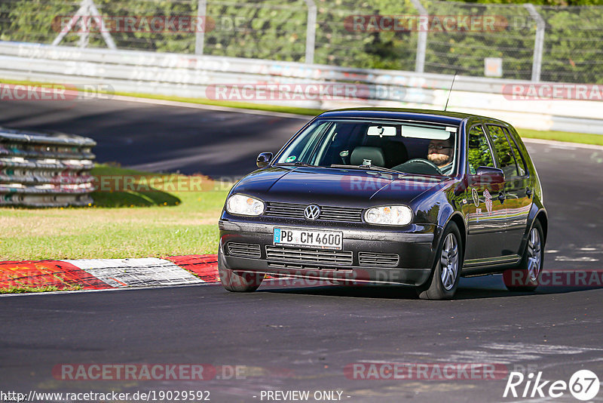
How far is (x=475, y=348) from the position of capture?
14133 millimetres

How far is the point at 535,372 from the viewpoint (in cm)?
1273

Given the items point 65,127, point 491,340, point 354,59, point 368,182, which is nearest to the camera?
point 491,340

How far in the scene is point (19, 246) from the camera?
22266mm

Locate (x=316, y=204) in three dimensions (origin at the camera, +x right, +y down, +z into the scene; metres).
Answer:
(0.11, 0.02, 17.31)

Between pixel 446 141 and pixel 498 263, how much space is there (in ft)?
4.43

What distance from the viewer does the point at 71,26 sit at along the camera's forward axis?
6241 centimetres

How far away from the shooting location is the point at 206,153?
147 ft

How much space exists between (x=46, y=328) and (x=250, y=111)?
4431cm

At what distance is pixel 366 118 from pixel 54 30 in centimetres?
4323

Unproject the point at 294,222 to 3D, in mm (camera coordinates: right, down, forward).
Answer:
(-56, 161, 17359)

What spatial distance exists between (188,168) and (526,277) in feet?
67.1

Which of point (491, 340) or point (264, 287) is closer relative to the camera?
point (491, 340)

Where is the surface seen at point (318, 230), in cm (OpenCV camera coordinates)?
(13, 22, 1723)

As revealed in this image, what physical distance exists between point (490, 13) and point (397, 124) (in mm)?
36088

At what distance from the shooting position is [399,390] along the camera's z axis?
1154 centimetres

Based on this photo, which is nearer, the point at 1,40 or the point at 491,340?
the point at 491,340

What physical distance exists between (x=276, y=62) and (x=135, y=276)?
39.4m

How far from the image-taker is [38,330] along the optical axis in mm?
14102

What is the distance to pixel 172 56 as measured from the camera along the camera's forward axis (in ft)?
198

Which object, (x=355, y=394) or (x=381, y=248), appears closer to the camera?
(x=355, y=394)

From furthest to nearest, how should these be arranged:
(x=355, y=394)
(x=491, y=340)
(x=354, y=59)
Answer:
(x=354, y=59), (x=491, y=340), (x=355, y=394)

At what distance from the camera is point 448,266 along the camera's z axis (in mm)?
18219
